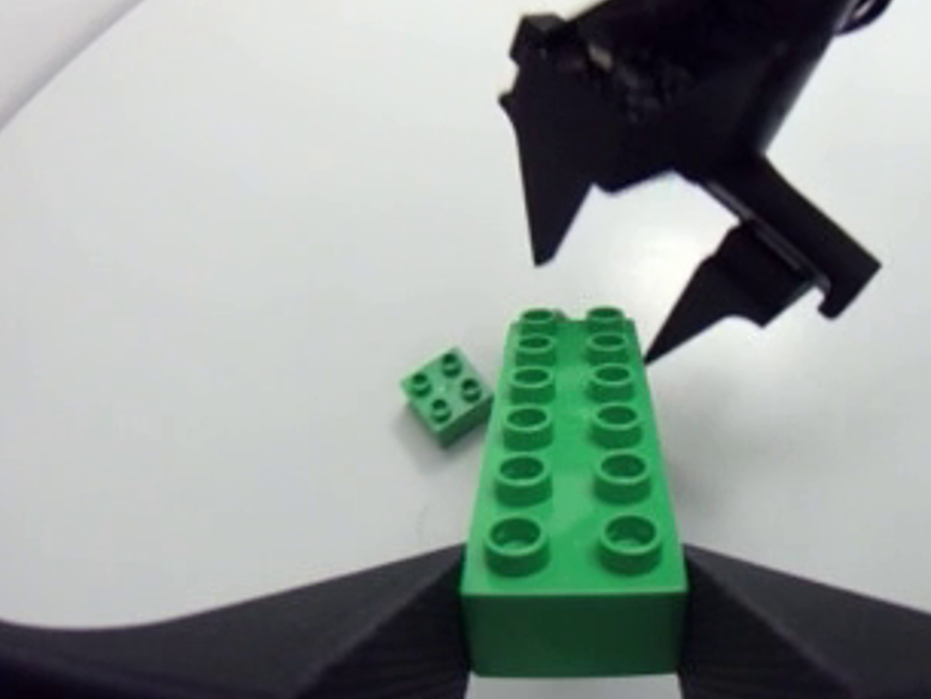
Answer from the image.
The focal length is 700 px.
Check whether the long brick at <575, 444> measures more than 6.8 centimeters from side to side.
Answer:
Nope.
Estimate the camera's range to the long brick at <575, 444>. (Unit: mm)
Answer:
122 millimeters.
